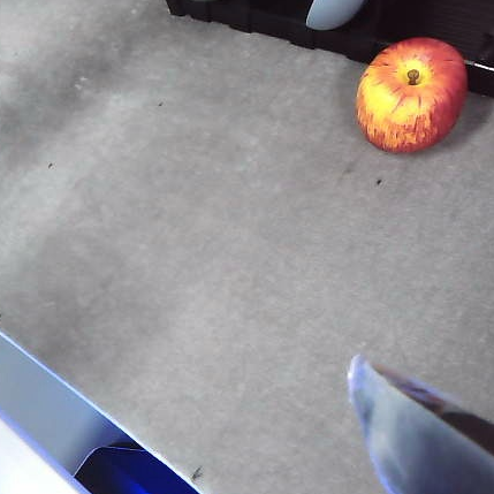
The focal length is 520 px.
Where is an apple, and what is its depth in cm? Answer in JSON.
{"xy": [411, 93], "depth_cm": 33.8}
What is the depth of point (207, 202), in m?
0.430
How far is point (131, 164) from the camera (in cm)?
47.4
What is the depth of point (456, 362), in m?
0.322
